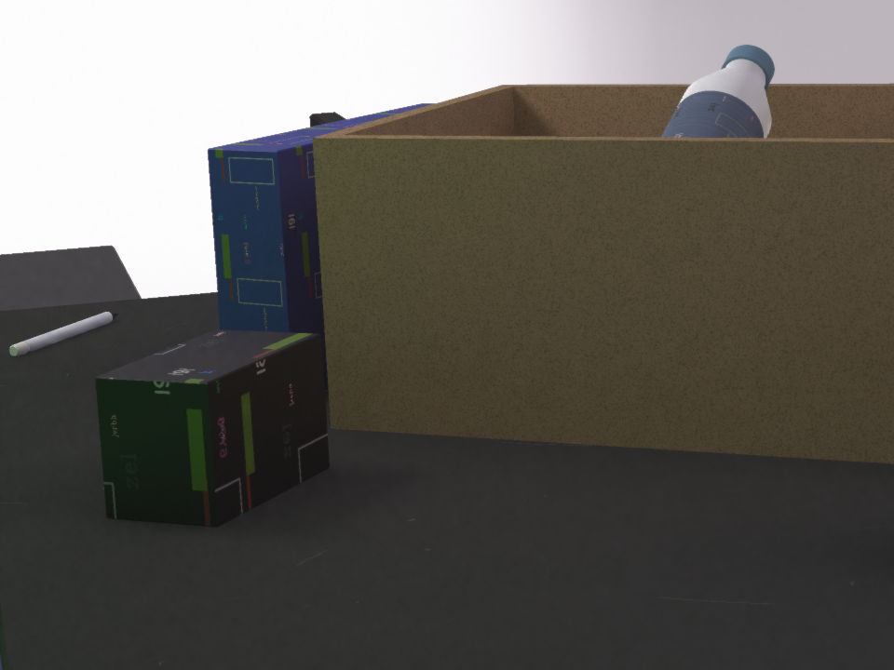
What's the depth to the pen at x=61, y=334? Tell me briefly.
Around 1.81m.

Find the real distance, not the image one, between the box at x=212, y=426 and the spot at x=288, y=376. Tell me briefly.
Roughly 0.08m.

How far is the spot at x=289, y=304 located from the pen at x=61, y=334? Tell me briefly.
I get 0.30m.

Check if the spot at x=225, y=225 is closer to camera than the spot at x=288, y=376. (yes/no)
no

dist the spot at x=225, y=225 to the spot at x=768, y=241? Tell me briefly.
It comes to 0.37m.

